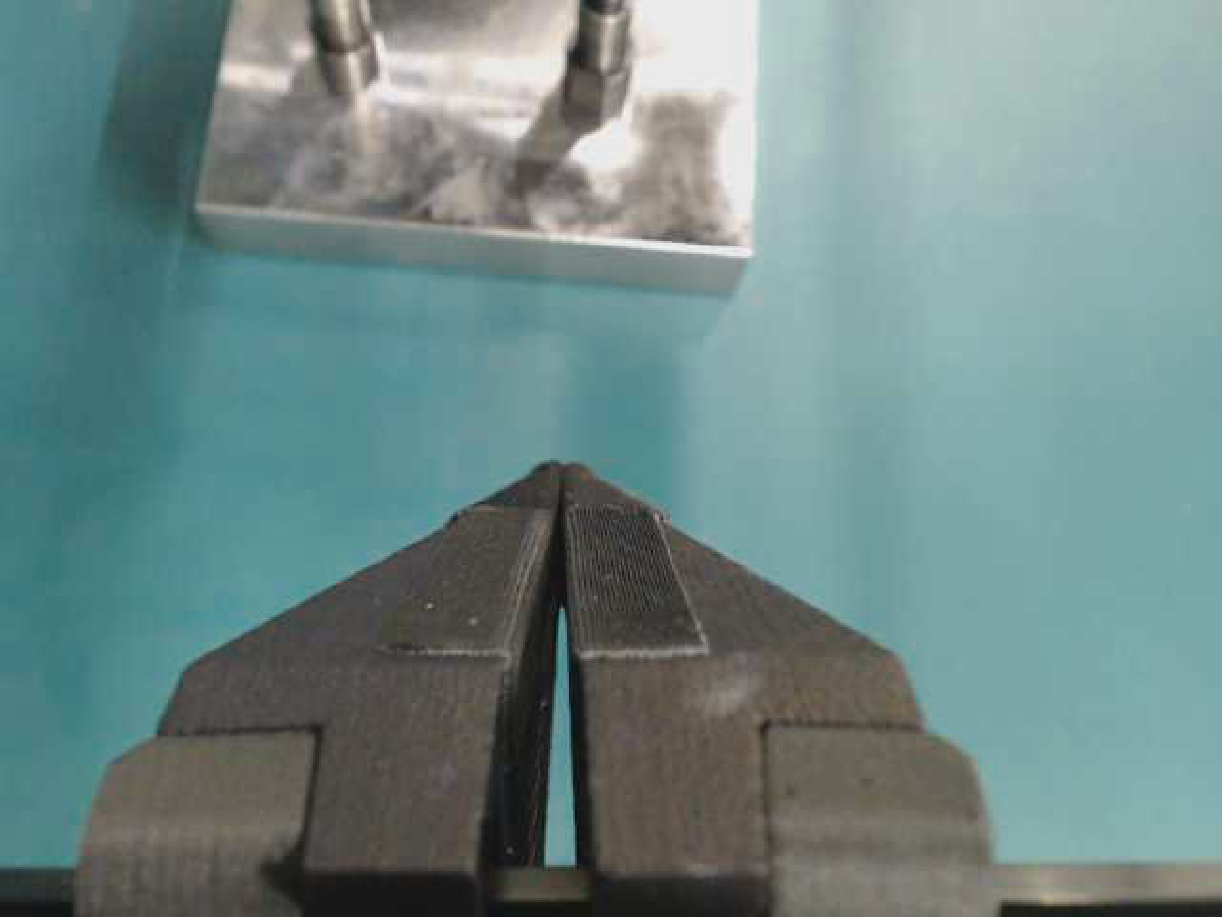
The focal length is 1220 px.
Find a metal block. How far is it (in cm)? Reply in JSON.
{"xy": [451, 163], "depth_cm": 32.9}
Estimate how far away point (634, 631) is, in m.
0.091
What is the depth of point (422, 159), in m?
0.329
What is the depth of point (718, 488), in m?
0.325
